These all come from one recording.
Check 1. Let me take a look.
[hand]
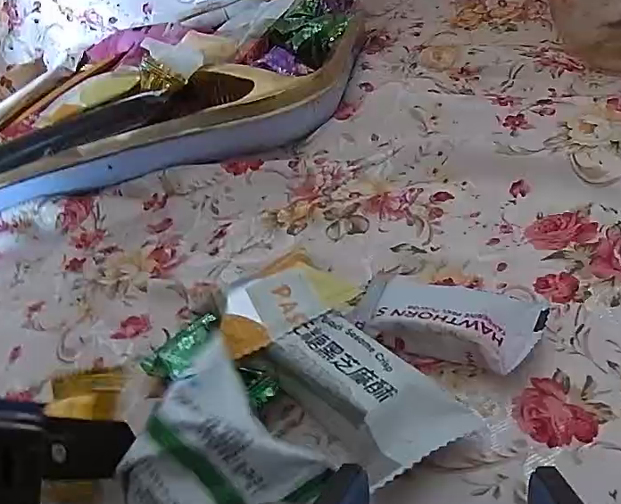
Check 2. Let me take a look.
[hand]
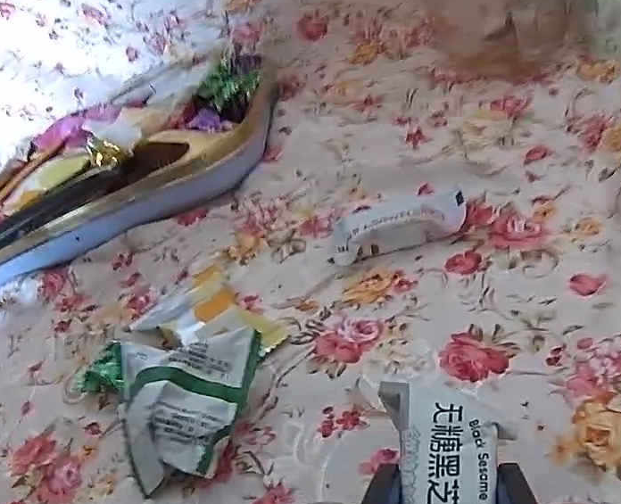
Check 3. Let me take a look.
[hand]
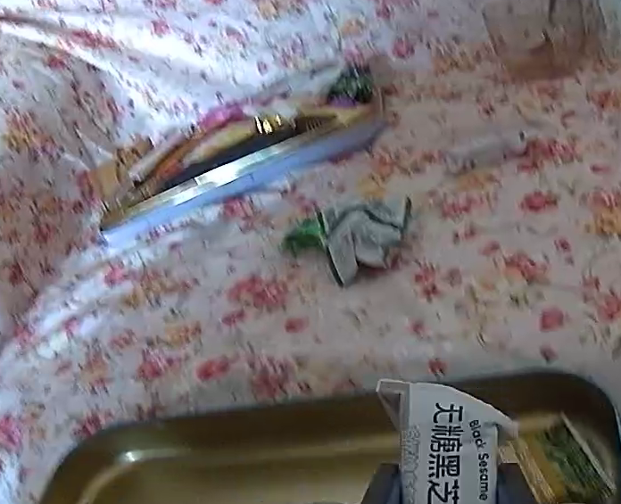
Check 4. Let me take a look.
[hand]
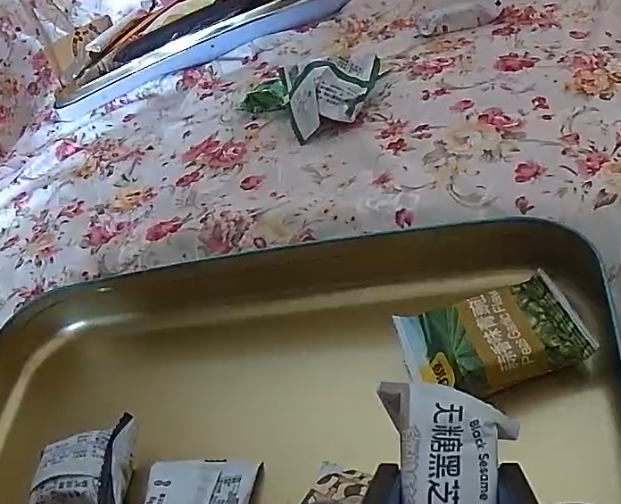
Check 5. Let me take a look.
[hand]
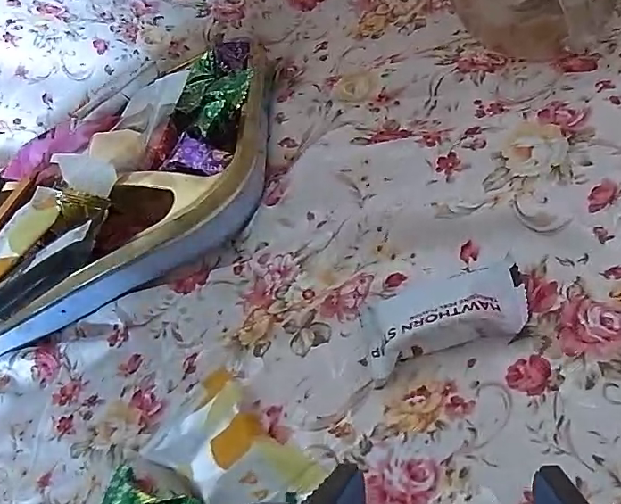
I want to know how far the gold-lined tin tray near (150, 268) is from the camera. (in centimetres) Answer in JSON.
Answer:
{"estimate_cm": 34}
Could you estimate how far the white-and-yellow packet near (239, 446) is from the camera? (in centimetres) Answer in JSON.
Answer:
{"estimate_cm": 24}
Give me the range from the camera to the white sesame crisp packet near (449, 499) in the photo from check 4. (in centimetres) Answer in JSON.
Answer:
{"estimate_cm": 12}
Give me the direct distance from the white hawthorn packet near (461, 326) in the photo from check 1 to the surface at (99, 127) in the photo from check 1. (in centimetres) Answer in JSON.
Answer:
{"estimate_cm": 23}
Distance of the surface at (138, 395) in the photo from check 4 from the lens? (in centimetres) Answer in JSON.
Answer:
{"estimate_cm": 31}
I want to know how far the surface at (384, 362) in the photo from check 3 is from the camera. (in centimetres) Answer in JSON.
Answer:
{"estimate_cm": 35}
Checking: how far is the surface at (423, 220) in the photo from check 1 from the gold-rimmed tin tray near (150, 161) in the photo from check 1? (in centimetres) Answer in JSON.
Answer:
{"estimate_cm": 17}
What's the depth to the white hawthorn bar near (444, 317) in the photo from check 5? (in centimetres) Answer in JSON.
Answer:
{"estimate_cm": 25}
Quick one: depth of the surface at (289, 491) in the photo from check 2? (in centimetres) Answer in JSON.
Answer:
{"estimate_cm": 23}
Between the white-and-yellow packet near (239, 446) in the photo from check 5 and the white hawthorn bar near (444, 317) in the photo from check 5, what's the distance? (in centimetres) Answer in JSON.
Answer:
{"estimate_cm": 9}
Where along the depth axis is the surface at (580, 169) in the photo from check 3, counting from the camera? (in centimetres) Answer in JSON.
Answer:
{"estimate_cm": 44}
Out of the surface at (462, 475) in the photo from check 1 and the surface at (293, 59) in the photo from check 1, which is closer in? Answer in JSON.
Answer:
{"estimate": "surface at (462, 475) in the photo from check 1"}
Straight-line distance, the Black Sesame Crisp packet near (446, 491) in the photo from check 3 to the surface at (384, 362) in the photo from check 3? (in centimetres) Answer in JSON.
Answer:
{"estimate_cm": 23}
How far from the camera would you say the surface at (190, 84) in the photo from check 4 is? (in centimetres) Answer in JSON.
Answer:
{"estimate_cm": 56}
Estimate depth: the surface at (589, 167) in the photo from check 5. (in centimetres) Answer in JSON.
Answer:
{"estimate_cm": 27}
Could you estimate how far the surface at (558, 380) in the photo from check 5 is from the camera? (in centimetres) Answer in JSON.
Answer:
{"estimate_cm": 22}
